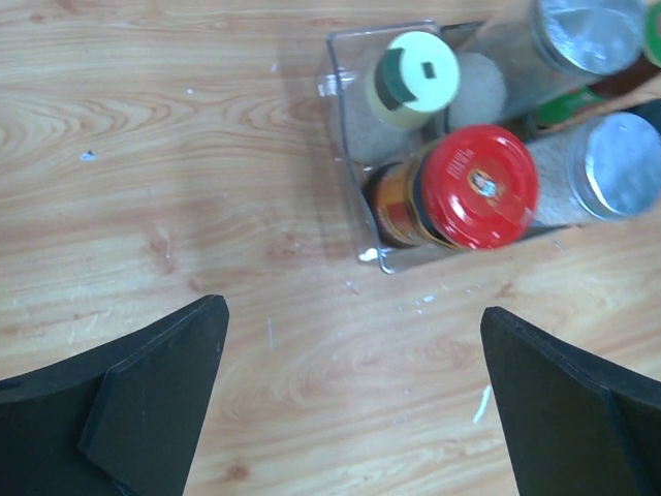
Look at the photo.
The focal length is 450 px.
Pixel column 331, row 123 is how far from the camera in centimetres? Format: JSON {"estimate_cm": 35.1}
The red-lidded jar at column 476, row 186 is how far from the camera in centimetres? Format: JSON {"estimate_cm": 22.4}
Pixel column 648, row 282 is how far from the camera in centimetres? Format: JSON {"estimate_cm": 42.7}
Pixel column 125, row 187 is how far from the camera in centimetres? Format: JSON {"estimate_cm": 31.5}
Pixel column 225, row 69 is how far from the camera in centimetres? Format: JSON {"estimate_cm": 33.3}
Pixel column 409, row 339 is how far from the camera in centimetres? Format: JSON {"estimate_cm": 36.4}
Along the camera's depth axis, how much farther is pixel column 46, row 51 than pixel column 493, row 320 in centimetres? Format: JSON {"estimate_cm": 17.3}
